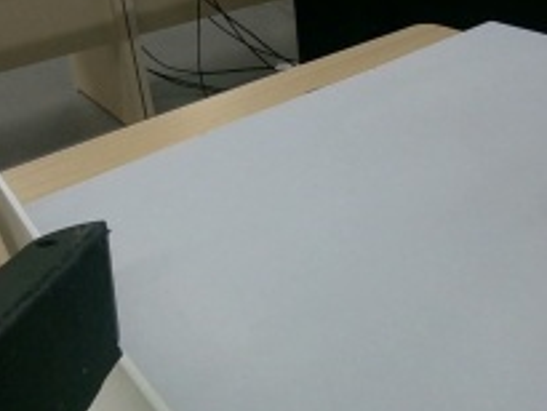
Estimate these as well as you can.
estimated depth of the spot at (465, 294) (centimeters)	30.8
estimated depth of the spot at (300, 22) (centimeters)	154.9
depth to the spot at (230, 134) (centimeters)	47.6
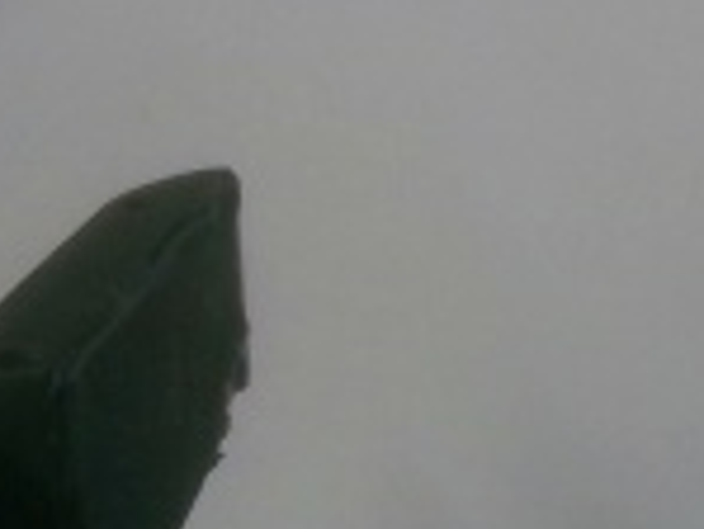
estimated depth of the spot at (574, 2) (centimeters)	29.7
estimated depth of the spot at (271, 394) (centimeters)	22.0
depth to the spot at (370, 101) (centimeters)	27.7
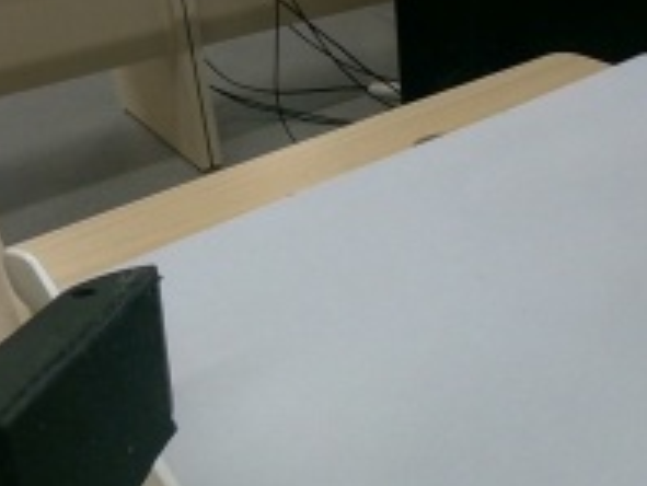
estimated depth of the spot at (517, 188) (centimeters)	46.1
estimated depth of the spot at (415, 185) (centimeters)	47.3
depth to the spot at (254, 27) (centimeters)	183.2
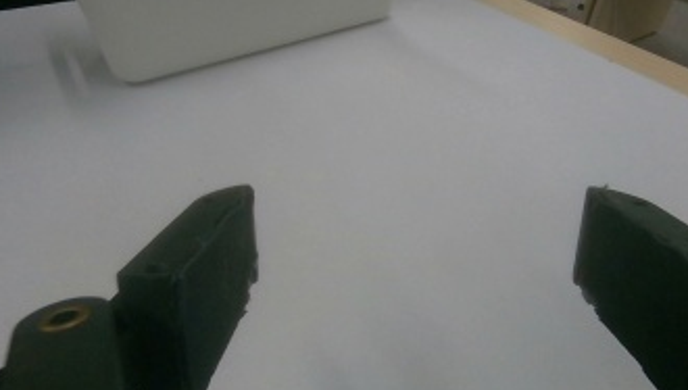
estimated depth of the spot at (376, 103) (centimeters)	34.1
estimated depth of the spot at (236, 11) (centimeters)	35.7
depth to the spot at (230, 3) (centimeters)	35.0
